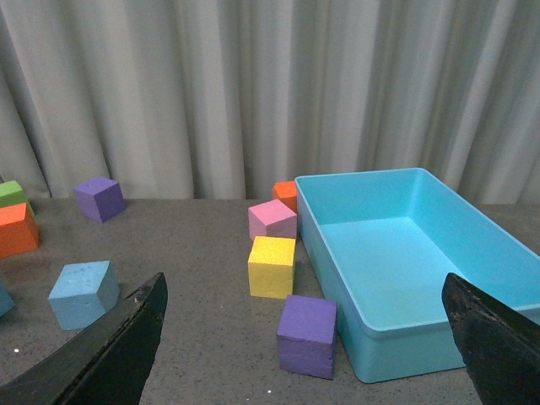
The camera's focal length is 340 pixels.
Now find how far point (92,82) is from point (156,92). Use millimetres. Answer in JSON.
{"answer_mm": 132}
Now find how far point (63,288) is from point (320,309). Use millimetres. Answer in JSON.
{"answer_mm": 309}
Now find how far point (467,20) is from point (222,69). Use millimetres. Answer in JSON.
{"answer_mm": 427}
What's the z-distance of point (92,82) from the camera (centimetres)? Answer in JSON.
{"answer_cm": 61.8}
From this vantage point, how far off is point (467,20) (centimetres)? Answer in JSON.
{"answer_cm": 56.9}
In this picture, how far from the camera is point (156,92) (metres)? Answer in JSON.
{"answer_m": 0.597}
